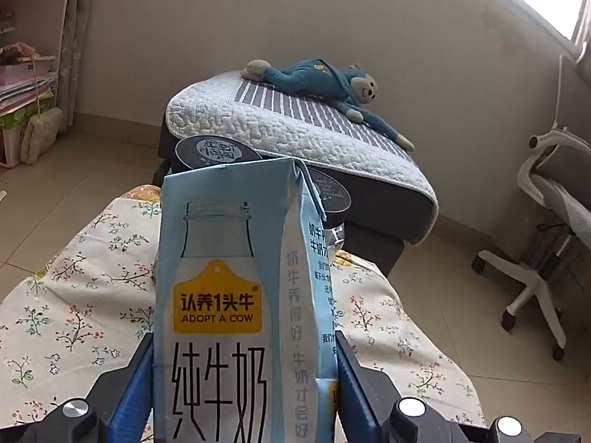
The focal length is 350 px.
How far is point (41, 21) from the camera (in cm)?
84.8
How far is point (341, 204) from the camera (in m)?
0.338
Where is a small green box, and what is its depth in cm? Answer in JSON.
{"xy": [19, 115], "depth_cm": 85.9}
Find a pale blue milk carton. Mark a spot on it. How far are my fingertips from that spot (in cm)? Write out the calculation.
Where the fingertips would meet: at (243, 345), depth ≈ 13.1 cm
Pale blue milk carton: at (246, 381), depth ≈ 9.4 cm
Ahead = object depth − fingertip depth = 9.4 − 13.1 = -3.7 cm
Right of the fingertips ≈ 0.1 cm
Down from the fingertips ≈ 0.1 cm
Distance = √(ahead² + right² + down²) = √((-3.7)² + 0.1² + 0.1²) = 3.7 cm
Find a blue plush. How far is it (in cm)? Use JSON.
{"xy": [315, 77], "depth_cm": 80.0}
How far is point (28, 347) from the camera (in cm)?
29.0
